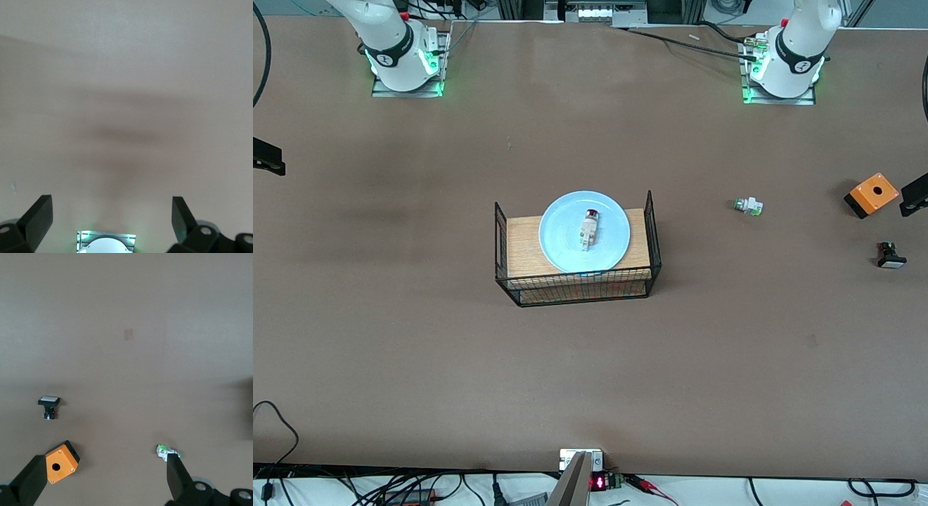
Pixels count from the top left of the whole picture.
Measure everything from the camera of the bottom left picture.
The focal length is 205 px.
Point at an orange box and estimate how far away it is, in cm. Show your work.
Pixel: (61, 461)
Edges: (52, 449), (67, 475)
Apparent span = √((67 - 52)² + (475 - 449)²) = 30 px
Physical span ≈ 7.9 cm
Depth = focal length × physical span / apparent span = 205 × 7.9 / 30 = 54.0 cm
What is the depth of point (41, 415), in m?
0.581
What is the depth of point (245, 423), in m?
0.570
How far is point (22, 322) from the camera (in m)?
0.549
